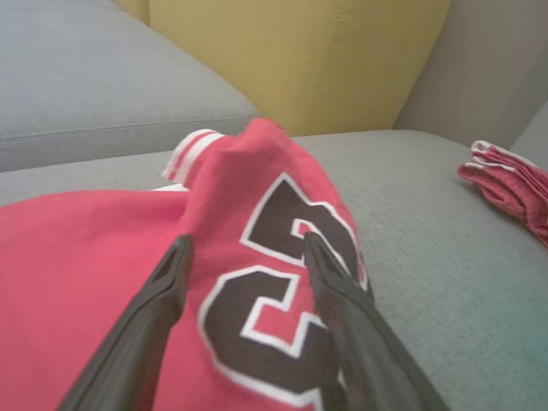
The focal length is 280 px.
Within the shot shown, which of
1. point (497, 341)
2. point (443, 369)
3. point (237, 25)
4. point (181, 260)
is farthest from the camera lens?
point (237, 25)

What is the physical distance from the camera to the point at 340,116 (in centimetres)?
57.1

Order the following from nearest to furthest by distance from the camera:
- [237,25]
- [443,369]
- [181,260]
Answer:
[181,260]
[443,369]
[237,25]

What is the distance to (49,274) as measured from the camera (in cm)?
12.9

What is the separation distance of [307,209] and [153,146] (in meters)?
0.369

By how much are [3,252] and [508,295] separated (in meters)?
0.339

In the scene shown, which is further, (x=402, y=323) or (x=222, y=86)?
(x=222, y=86)

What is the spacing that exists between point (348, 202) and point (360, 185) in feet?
0.142

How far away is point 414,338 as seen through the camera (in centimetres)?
17.0

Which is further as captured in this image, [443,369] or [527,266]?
[527,266]

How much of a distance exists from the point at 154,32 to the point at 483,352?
1.083m

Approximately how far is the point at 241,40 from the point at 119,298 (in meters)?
0.665

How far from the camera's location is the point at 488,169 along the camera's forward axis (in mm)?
326

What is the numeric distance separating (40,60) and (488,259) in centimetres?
69.7

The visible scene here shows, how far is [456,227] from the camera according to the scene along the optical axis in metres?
0.278

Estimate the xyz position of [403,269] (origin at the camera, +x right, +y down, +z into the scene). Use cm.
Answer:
(9.5, 4.7, 21.3)

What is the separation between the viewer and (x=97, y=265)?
0.453 feet

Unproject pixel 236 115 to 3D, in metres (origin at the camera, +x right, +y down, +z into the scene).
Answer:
(-0.070, -0.168, 0.521)

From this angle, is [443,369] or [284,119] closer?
[443,369]

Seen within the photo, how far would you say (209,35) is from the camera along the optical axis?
76.0cm

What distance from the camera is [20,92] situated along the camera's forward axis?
0.363 m

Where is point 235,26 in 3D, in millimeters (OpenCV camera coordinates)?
(-90, -417, 653)

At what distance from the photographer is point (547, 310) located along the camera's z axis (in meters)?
0.223
